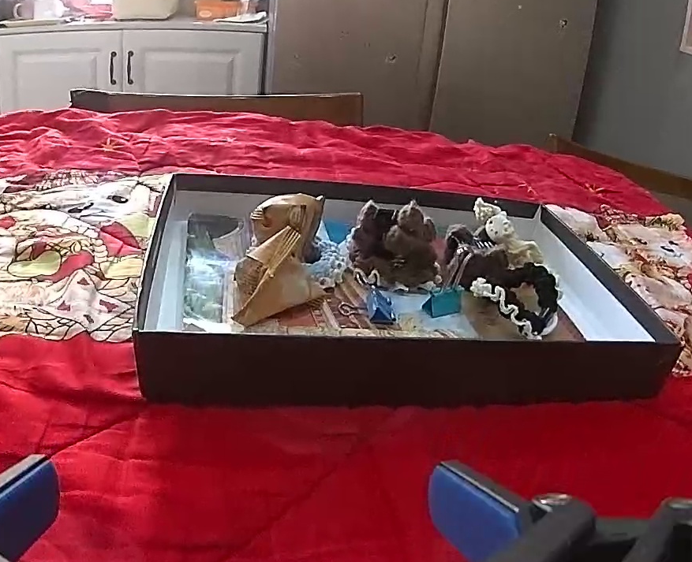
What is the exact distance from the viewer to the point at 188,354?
26.1 centimetres

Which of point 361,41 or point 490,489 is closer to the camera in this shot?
point 490,489

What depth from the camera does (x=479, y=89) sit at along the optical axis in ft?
5.157

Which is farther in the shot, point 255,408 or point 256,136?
point 256,136

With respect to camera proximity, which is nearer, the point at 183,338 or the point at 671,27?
the point at 183,338

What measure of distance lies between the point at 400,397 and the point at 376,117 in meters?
1.375

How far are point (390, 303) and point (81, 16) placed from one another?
185.8cm

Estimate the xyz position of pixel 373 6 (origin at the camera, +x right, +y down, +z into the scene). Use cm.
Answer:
(9.3, -72.0, 142.9)

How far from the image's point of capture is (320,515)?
0.230 meters

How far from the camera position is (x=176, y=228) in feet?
1.359

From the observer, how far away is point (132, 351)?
0.304m

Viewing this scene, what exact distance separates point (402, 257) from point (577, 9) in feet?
4.923

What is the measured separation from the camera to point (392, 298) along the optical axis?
1.265ft

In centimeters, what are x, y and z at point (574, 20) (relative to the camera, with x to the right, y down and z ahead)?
(68.6, -75.4, 150.6)

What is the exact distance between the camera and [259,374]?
0.898 feet

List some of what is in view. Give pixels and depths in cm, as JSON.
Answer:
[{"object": "desk", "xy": [585, 181], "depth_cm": 73.1}, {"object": "shallow black box", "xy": [399, 364], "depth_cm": 28.5}, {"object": "red quilt", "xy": [257, 451], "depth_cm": 25.7}]

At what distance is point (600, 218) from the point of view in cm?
60.8
